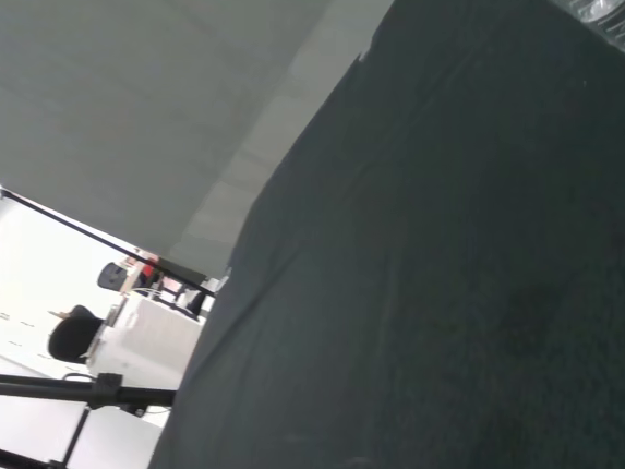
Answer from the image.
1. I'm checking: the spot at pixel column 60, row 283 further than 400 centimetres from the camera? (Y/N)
Y.
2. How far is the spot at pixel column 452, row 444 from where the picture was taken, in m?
0.229 metres.
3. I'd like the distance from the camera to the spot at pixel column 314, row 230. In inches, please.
21.9 inches.
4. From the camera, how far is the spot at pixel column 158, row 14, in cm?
177.9 centimetres.
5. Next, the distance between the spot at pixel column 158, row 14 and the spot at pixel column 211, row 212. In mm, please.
723 millimetres.
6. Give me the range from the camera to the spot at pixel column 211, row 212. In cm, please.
228.9 centimetres.
